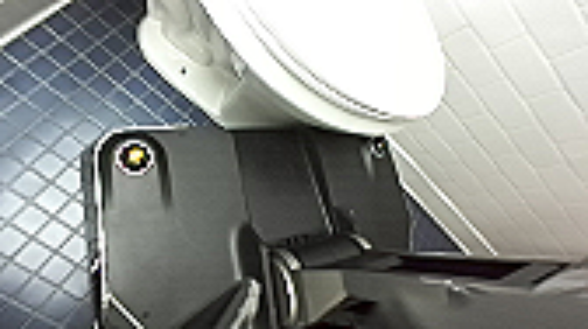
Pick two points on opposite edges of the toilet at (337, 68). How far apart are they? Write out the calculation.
True size ~ 67.6 cm
Opposite edges: (155, 68), (442, 68)
Size in the image = 442 - 155 = 287 px
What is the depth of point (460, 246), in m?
1.30
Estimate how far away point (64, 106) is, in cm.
70.7
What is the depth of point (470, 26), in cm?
66.0
